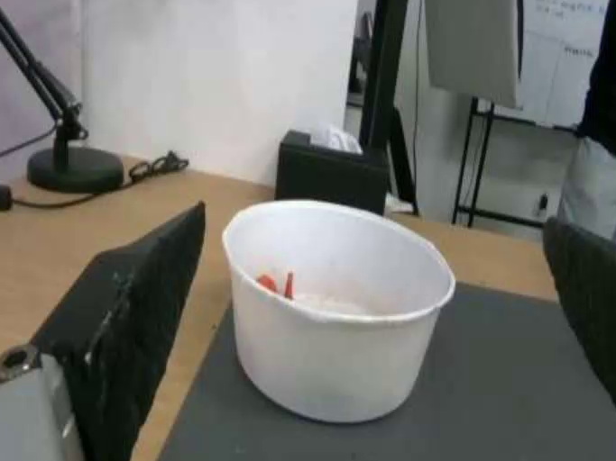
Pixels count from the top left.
Camera-to-spot at pixel (208, 384) range?
=> 42.1 centimeters
How much greater is the camera distance to the spot at pixel (136, 99) than to the spot at pixel (154, 208)?
=> 17.6 centimeters
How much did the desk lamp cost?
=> Can't tell from the photo
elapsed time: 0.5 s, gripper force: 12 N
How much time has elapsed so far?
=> 0.5 s
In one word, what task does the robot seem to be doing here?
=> Grasping
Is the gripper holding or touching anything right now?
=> No, its jaws are open and don't appear to be holding anything.
Tell me how far into the scene the spot at pixel (54, 204) sits, measured from the camera.
=> 67.3 centimeters
Which sits further from the lens, the dark grey mat at (483, 445) or the spot at pixel (231, 47)?
=> the spot at pixel (231, 47)
